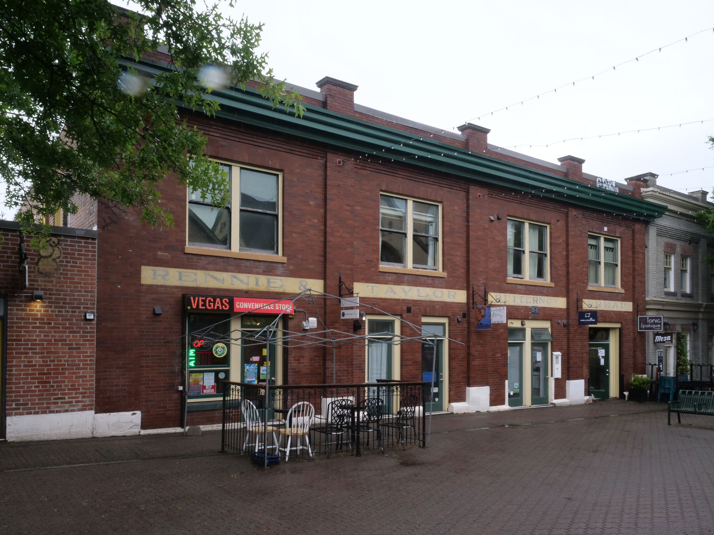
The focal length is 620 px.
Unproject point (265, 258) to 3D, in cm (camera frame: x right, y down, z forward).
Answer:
(-206, -21, 1385)

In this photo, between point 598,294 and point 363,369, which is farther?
point 598,294

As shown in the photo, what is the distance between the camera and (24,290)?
1091 centimetres

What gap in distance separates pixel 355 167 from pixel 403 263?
2.91m

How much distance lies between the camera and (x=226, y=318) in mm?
13367

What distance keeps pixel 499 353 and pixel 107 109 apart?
13.5 meters

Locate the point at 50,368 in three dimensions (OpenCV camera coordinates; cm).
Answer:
(-549, 182, 1103)

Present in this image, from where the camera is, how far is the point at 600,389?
2192 centimetres

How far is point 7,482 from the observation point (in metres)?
8.15

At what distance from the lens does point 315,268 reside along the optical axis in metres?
14.7

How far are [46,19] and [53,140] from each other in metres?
2.55

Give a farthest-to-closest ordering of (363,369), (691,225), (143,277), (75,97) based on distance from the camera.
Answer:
(691,225), (363,369), (143,277), (75,97)

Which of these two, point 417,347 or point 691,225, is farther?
point 691,225

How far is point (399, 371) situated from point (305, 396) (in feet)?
8.56

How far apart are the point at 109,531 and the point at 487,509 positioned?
445 centimetres

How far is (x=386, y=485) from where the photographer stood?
8781mm

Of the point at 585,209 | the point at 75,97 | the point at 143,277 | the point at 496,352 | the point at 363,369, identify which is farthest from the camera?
the point at 585,209

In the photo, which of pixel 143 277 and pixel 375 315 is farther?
pixel 375 315

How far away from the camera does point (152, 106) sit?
8727mm

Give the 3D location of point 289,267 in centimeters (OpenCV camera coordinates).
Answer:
(-156, 1, 1425)

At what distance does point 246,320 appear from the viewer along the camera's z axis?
13688mm

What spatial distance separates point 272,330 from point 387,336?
4476mm

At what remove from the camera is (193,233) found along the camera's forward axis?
1314 cm
